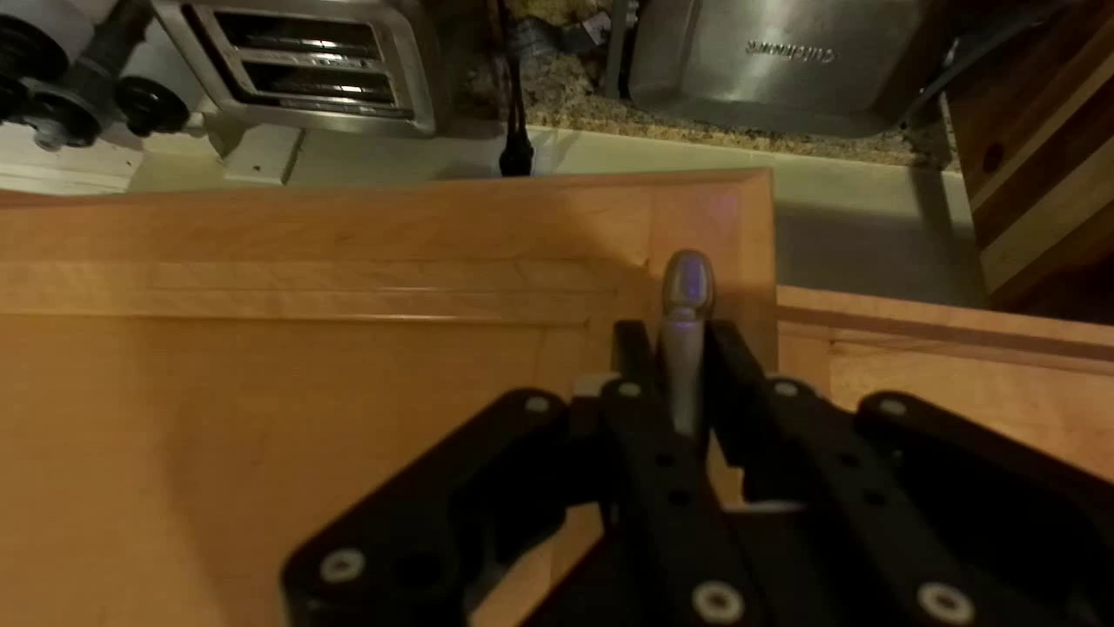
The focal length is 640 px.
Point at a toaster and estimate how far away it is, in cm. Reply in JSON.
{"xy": [311, 64], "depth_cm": 61.5}
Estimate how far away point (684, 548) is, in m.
0.077
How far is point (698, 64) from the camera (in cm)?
60.3
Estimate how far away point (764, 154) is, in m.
0.763
